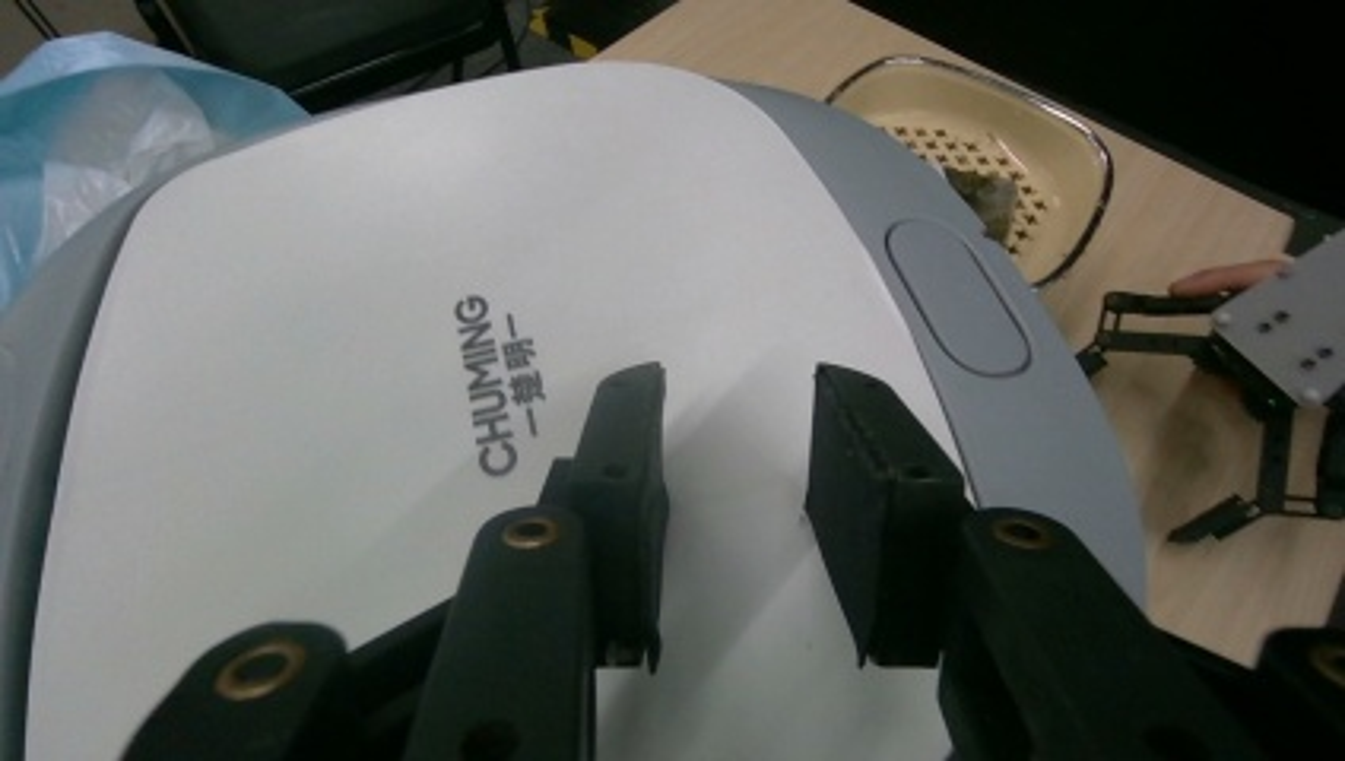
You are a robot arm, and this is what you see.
At what distance from the camera does the grey oval button appear? Roughly is fine.
Answer: ~143 mm
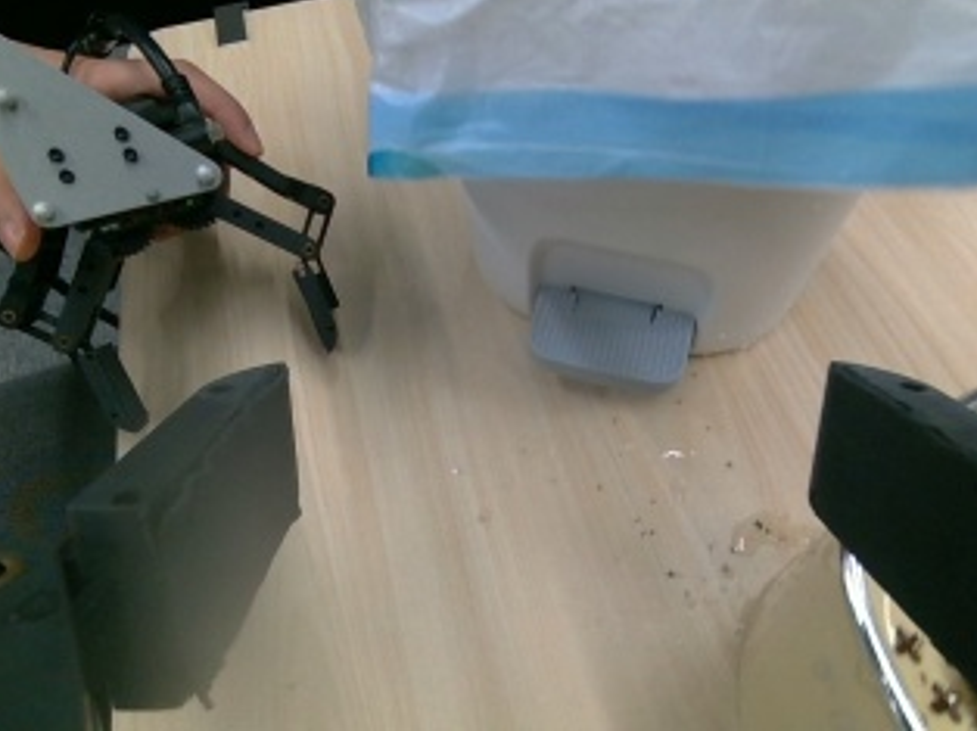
At what distance from the camera does the grey pedal appear? Roughly is fine.
Answer: ~289 mm
